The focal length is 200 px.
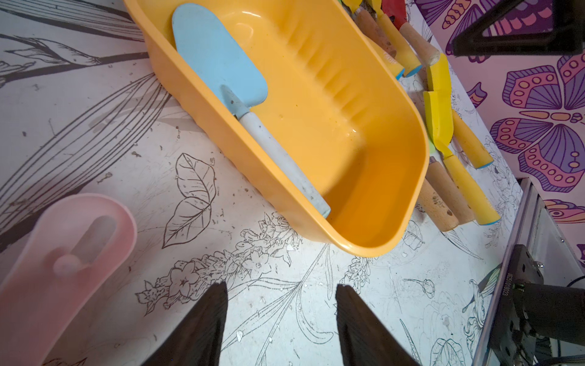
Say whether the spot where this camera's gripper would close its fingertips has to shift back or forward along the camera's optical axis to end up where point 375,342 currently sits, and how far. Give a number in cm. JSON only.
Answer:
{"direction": "back", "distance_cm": 3.3}

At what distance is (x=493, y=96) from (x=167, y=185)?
24.25 inches

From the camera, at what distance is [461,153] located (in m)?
0.360

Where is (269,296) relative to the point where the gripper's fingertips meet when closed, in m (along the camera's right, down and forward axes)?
(-0.010, 0.036, 0.066)

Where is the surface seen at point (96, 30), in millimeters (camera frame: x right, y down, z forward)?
(-142, -107, 156)

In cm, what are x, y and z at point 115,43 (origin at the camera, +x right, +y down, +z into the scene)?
(-13.0, -10.0, 16.0)

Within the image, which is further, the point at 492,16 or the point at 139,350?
the point at 492,16

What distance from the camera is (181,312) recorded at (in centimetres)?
13.6

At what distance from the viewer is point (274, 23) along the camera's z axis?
0.711ft

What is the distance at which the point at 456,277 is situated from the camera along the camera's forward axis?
0.267 meters

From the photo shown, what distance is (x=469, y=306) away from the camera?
0.263 metres

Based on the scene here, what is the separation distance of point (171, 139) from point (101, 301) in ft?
0.349

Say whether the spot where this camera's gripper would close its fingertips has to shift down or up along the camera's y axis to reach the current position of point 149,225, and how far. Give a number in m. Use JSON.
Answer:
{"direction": "up", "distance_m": 0.021}

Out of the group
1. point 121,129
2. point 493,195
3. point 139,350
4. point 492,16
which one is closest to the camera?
point 139,350

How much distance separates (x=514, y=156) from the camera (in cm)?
44.8

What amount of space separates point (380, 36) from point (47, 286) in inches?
15.16

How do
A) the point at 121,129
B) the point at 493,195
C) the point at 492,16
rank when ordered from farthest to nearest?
the point at 493,195
the point at 492,16
the point at 121,129

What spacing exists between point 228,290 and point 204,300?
77mm

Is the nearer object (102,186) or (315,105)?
(102,186)

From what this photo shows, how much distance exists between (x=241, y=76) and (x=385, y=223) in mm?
163

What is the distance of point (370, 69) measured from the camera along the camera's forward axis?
0.638 feet

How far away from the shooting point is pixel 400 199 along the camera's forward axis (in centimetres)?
17.0

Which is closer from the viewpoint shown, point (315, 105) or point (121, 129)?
point (121, 129)

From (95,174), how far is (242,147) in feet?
0.332

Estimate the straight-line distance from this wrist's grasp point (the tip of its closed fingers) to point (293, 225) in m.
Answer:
0.081

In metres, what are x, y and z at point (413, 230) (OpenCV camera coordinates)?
(0.163, 0.059, 0.254)

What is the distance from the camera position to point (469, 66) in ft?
1.411
